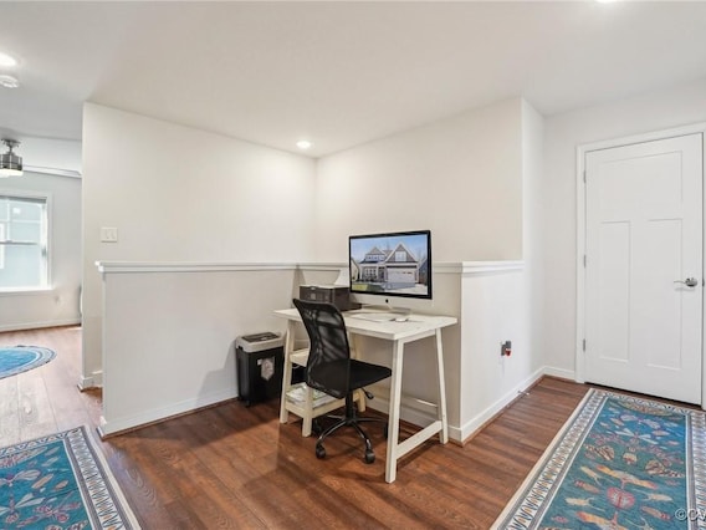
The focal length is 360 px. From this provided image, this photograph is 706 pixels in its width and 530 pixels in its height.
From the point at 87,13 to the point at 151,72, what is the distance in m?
0.60

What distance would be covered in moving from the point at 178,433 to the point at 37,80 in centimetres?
273

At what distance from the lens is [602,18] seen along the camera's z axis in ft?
6.41

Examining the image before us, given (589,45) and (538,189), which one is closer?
(589,45)

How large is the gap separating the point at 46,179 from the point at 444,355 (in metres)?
6.73

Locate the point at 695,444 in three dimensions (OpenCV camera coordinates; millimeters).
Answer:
(2055, 1077, 2133)

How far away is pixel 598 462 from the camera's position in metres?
1.97

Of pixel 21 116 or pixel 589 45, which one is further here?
pixel 21 116

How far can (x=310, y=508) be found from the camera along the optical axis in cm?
164

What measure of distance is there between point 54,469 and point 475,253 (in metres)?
3.15

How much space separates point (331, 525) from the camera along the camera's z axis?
5.01 feet

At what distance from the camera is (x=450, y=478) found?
1852 mm

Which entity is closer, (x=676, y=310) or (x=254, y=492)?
(x=254, y=492)

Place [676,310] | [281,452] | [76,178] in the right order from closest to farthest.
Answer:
[281,452], [676,310], [76,178]

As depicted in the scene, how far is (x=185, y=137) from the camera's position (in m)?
3.46

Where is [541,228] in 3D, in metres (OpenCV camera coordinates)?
(1.73, -0.34, 3.27)

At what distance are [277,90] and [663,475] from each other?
3.41m

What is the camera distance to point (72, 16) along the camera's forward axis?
195cm

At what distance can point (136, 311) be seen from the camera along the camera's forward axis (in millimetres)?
2447

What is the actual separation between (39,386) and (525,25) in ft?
15.3

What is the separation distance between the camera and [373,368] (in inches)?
88.6

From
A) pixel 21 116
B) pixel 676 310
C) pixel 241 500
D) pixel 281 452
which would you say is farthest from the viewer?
pixel 21 116

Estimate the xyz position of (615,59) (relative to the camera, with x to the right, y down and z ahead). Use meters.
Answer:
(1.74, -1.36, 2.36)
